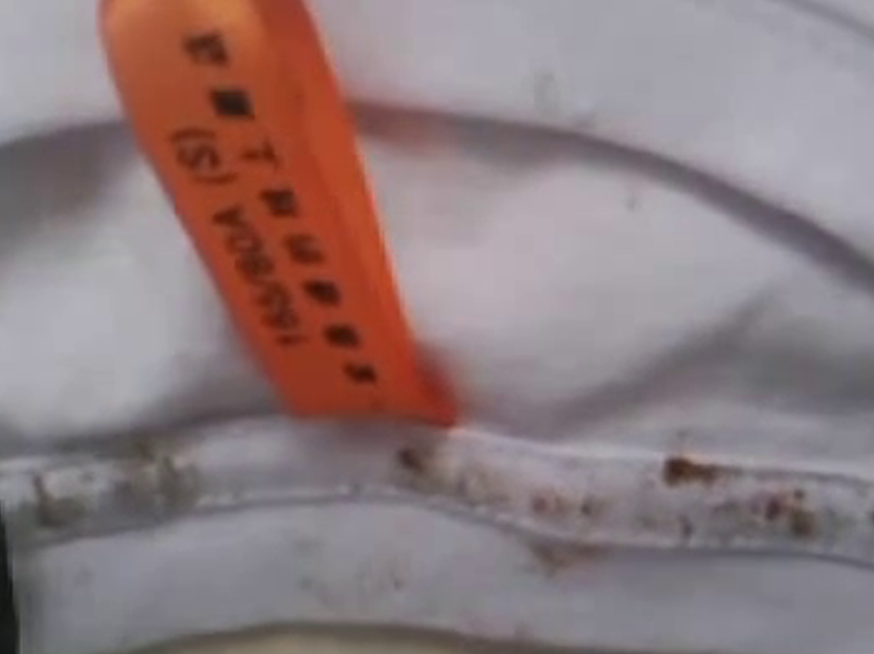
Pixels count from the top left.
Estimate the gripper-frame move that brings the fingertips to the orange neck tag @ [268, 190]. I need it in cm. Format: JSON Use signs: + is right and down and forward.
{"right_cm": -2.1, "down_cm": -4.0, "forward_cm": 0.1}
Estimate the gripper-frame move that brings the fingertips to the ribbed collar @ [548, 527]. I need it in cm. Format: JSON Count right and down and forward as positive.
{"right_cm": 0.4, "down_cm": 0.0, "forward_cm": 1.0}
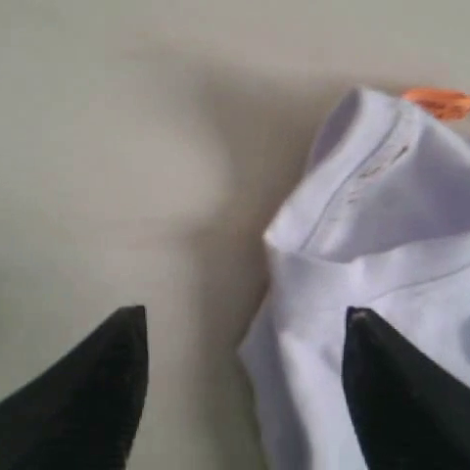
Estimate the gripper-frame move that brings the fingertips to the orange neck tag @ [441, 101]. I need it in cm. Format: JSON Positive means right and down and forward.
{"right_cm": 8.0, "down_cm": -4.5, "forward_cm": 10.4}
